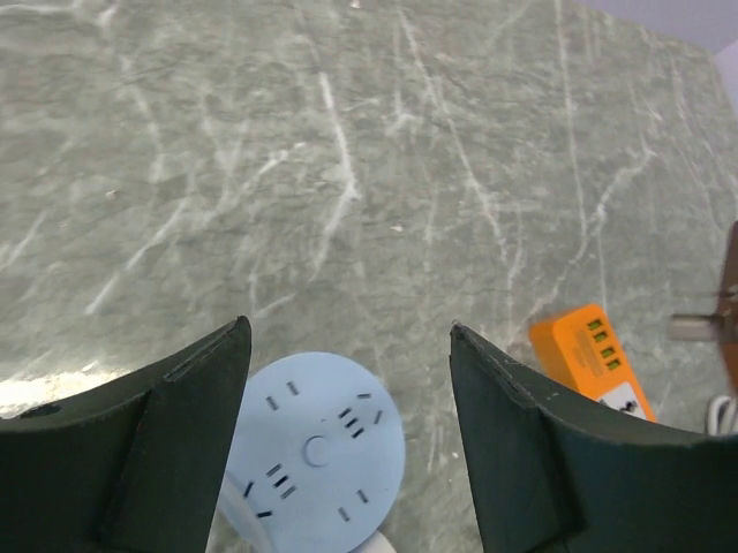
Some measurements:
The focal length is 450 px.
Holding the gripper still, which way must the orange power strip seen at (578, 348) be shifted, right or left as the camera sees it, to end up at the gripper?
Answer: Left.
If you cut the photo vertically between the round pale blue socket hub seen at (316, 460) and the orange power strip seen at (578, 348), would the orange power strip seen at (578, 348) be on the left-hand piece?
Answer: No.
